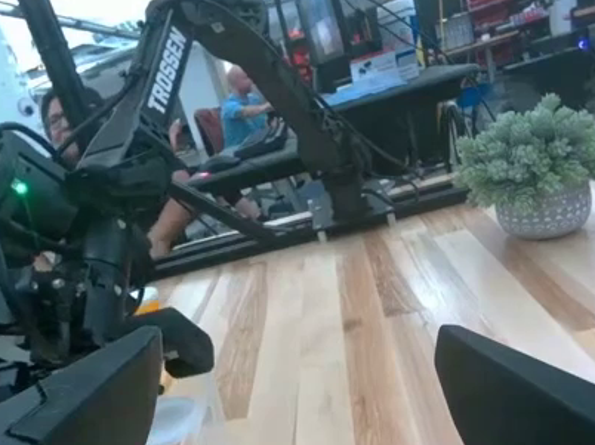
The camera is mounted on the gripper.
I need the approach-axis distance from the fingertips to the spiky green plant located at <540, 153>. About 36.4 cm.
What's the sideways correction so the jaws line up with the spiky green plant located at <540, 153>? Right: 25.9 cm.
